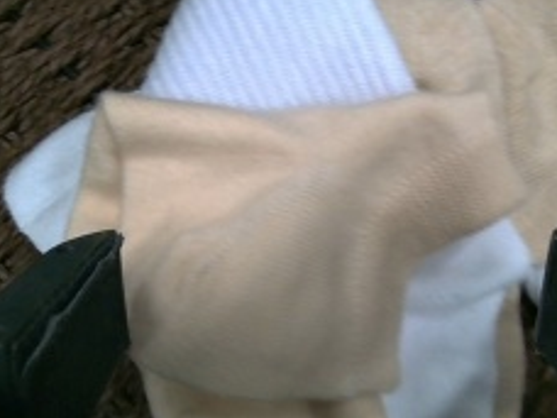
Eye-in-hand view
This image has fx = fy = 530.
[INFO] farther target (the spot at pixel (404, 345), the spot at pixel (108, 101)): spot at pixel (404, 345)
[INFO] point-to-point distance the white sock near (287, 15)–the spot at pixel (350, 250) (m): 0.06
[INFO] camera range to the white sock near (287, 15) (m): 0.12
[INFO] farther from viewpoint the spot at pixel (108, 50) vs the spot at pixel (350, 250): spot at pixel (108, 50)
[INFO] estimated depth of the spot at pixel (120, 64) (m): 0.15
